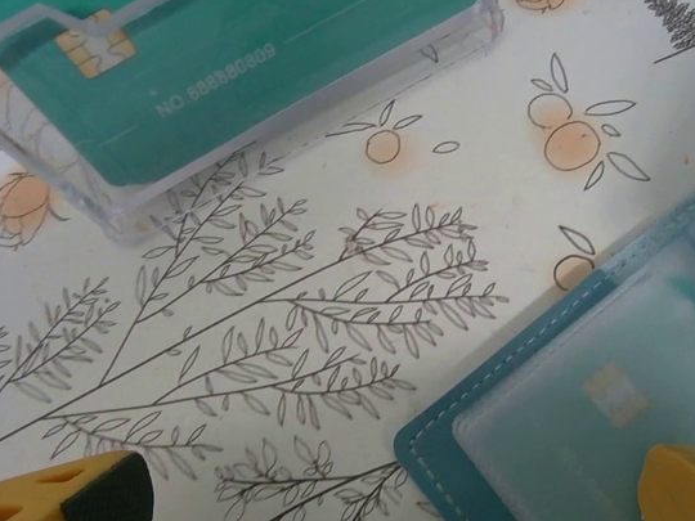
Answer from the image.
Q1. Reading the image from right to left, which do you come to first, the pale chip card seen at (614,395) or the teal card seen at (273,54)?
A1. the pale chip card

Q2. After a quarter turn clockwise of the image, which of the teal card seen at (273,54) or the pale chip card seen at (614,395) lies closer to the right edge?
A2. the teal card

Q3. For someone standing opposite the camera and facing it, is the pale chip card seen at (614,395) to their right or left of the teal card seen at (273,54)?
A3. left

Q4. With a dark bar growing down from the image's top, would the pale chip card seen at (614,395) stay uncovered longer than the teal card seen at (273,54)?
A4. yes

